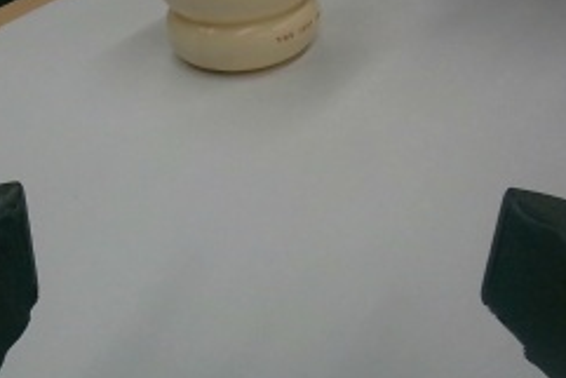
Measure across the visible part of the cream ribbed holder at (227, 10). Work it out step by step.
Actual span ≈ 9.3 cm
Edge pixels: (170, 10), (318, 10)
Apparent span = 318 - 170 = 148 px
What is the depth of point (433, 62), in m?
0.316
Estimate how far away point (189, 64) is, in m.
0.351
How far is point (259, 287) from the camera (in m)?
0.208
